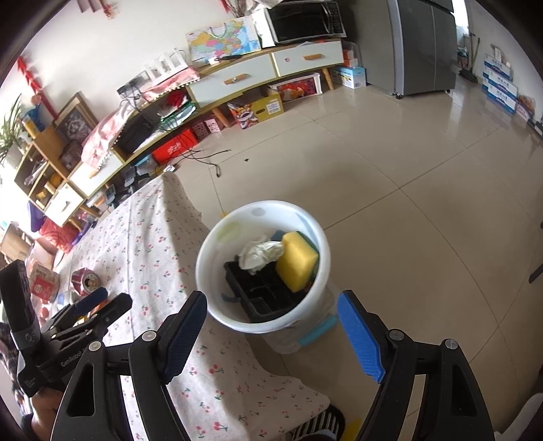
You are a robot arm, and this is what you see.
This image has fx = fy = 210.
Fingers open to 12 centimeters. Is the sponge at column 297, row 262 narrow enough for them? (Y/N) Y
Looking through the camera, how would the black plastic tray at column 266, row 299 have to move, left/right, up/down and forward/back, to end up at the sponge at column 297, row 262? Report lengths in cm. right: 4.6 centimeters, up: 5.9 centimeters, back: 0.7 centimeters
